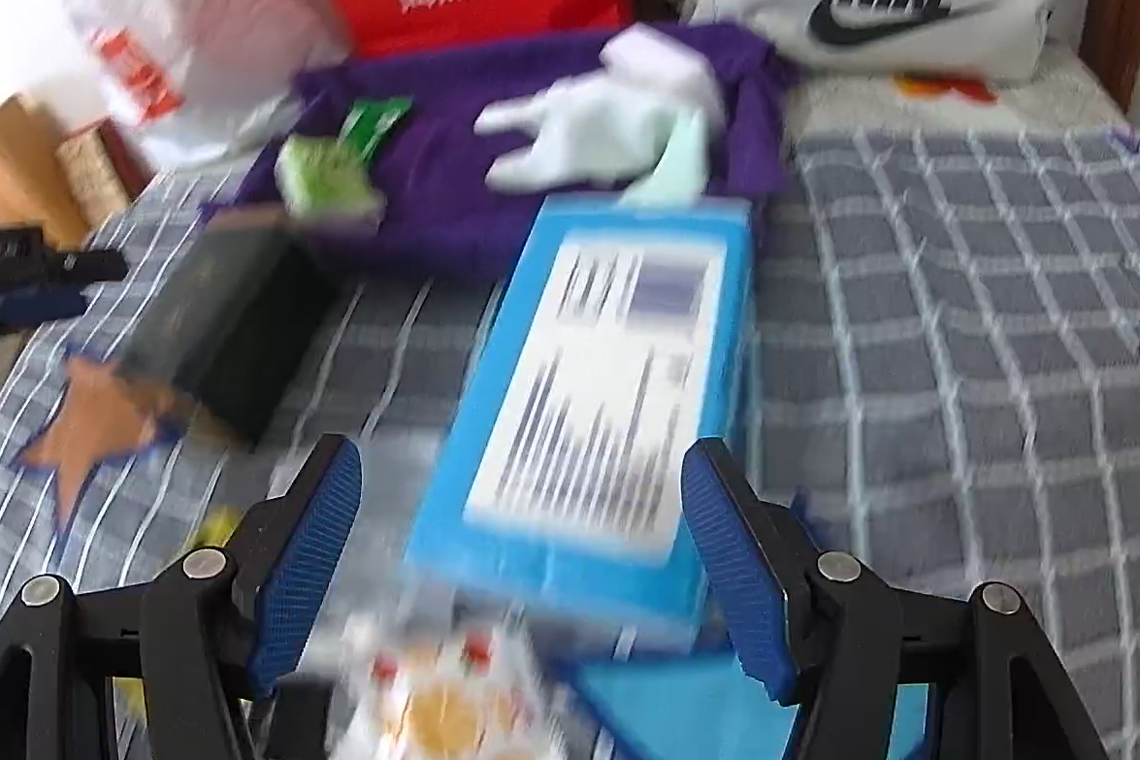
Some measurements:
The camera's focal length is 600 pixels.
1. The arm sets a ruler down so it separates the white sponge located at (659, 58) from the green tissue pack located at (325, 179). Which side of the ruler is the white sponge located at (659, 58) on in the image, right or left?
Right.
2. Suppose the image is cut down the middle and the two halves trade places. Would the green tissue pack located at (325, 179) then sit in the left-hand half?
No.
